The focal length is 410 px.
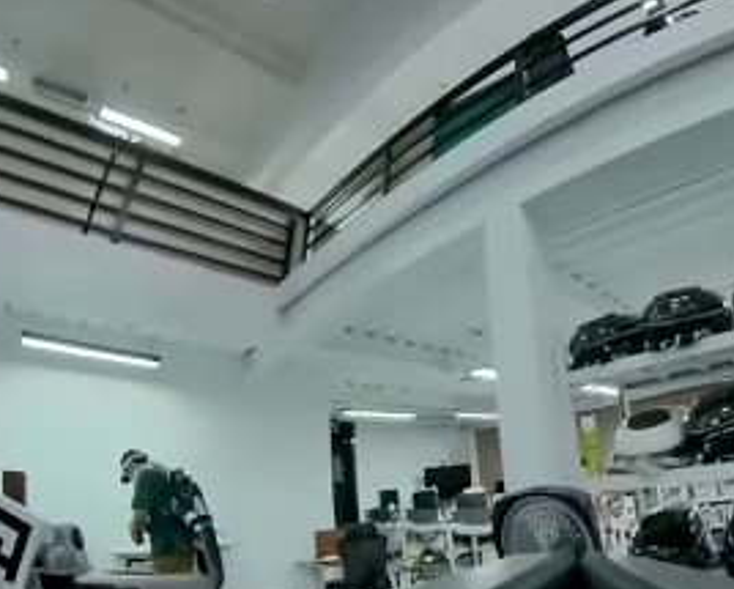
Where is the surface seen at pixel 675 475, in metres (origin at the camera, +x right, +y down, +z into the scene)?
(0.924, 0.582, 0.975)

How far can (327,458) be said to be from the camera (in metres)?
4.98

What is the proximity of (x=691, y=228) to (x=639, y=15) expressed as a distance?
136.4 cm

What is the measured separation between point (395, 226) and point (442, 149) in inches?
27.79

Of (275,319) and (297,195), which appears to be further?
(297,195)

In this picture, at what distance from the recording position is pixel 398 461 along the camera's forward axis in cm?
689.5

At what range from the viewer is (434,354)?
4.61 metres

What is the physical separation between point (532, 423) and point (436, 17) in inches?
147.54

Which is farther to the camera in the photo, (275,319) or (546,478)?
(275,319)

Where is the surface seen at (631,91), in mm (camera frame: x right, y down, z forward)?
(971, -886, 1398)

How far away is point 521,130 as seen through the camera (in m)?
1.75

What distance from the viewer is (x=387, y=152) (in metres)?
3.37

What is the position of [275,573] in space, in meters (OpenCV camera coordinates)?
(-1.180, 2.758, 4.083)

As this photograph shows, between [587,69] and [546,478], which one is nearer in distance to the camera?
[546,478]

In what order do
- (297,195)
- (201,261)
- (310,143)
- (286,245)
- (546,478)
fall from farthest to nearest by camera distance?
(297,195) > (310,143) > (286,245) > (201,261) > (546,478)

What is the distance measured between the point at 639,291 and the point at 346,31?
388.2cm

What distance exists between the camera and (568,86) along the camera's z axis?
1.58m

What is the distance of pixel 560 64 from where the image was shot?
2.13 m

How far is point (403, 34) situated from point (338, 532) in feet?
16.69

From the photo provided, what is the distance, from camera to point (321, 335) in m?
3.66

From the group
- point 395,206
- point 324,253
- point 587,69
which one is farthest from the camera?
point 324,253

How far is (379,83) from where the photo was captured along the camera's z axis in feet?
14.00

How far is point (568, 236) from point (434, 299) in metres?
1.33
